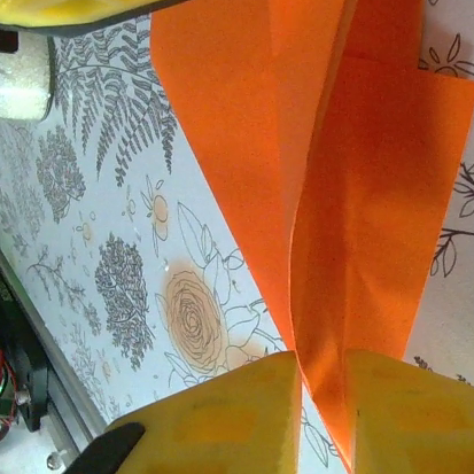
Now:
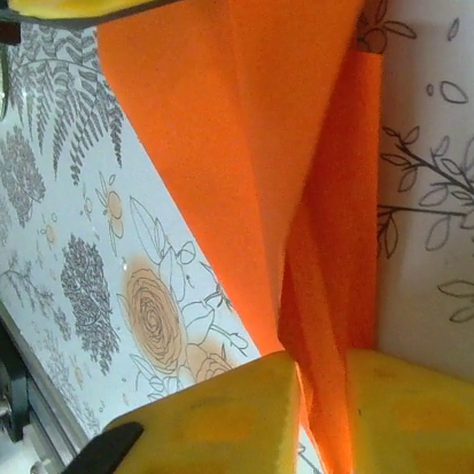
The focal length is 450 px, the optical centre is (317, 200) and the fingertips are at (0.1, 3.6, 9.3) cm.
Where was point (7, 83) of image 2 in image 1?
[53, 84]
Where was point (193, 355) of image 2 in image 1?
[233, 356]
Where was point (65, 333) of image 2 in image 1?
[95, 328]
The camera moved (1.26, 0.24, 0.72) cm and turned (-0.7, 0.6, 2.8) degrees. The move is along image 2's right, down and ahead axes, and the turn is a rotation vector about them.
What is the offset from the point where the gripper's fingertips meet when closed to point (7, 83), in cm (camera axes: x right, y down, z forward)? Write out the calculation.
Same point in image 1: (53, 84)
Lens distortion: small
With the camera's turn undone = (53, 84) rotated by (0.7, -0.6, -2.8) degrees = (40, 91)
Parallax in x = 40 - 7 = 33 px
Pixels from centre = 40 - 317 = -277 px
Depth = (focal length * move right - pixels from centre * move ahead) / parallax = (450 * 1.26 - (-277) * 0.72) / 33 = (567 - (-199.44)) / 33 = 766.44 / 33 = 23.2 cm
Right of the camera: about -16.3 cm
Down from the camera: about -6.1 cm
From the fingertips = (right, down, depth) - fingertips = (-16.3, -6.1, 23.2) - (0.1, 3.6, 9.3) = (-16.4, -9.7, 13.9) cm
Would the fingertips close on that exact spot? no
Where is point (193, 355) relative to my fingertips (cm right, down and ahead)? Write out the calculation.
Same point in image 1: (233, 356)
Lens distortion: small
With the camera's turn undone = (233, 356) rotated by (0.7, -0.6, -2.8) degrees = (236, 354)
Parallax in x = 236 - 193 = 43 px
Pixels from centre = 236 - 317 = -81 px
Depth = (focal length * move right - pixels from centre * move ahead) / parallax = (450 * 1.26 - (-81) * 0.72) / 43 = (567 - (-58.32)) / 43 = 625.32 / 43 = 14.5 cm
Right of the camera = (x - centre x) * depth / focal length = (193 - 317) * 14.5 / 450 = -4.0 cm
Down from the camera = (y - centre y) * depth / focal length = (355 - 200) * 14.5 / 450 = 5.0 cm
From the fingertips = (right, down, depth) - fingertips = (-4.0, 5.0, 14.5) - (0.1, 3.6, 9.3) = (-4.1, 1.4, 5.2) cm
Would the fingertips close on that exact spot? no
